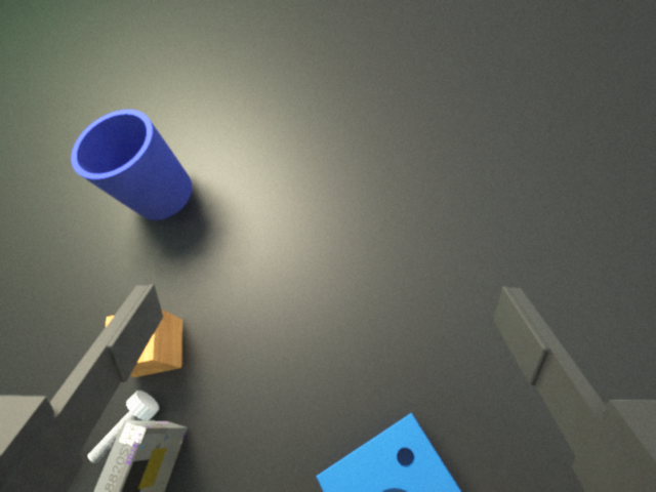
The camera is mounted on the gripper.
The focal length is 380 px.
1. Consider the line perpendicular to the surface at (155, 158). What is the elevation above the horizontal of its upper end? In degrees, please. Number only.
3
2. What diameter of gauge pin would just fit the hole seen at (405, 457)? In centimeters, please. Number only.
0.9
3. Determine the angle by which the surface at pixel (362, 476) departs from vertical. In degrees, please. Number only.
90
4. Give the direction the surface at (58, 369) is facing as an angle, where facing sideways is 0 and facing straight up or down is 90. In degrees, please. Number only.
90
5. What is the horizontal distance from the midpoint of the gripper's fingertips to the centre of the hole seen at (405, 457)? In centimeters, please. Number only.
5.3
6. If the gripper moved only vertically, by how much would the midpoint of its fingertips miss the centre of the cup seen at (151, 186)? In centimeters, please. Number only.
23.3
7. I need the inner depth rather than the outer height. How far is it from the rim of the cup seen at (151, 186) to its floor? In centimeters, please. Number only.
6.0
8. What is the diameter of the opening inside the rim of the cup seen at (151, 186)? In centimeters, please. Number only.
5.6
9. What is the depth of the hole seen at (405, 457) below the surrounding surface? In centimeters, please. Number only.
0.9
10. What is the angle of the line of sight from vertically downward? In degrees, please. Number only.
27
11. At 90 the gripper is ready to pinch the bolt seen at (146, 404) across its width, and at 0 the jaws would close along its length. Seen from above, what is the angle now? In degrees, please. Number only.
48
